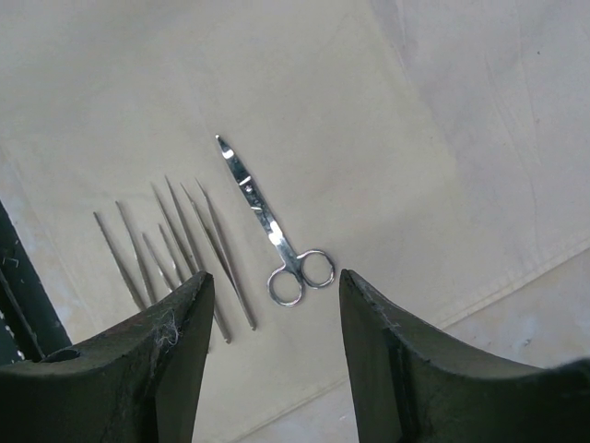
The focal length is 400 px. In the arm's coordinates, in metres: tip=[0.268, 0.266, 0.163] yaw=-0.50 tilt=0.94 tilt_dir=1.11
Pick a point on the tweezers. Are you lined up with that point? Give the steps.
Tweezers: at (219, 244)
Where the gripper would land, going straight down: (291, 266)
Error right in the image: about -0.053 m
Error up in the image: about 0.016 m
Image right, in the arm's axes = (cos(yaw), sin(yaw)) = (cos(-0.50), sin(-0.50)) = (0.878, -0.479)
Image up, in the arm's axes = (-sin(yaw), cos(yaw)) = (0.479, 0.878)
Move = error right * image right + error up * image up = -0.053 * (0.878, -0.479) + 0.016 * (0.479, 0.878) = (-0.039, 0.039) m
Goal = tip + move = (0.268, 0.266) + (-0.039, 0.039) = (0.229, 0.305) m
Length of the move = sqrt((-0.039)^2 + 0.039^2) = 0.055 m
Lined up (within 0.02 m)? 0.055 >= 0.02, so no
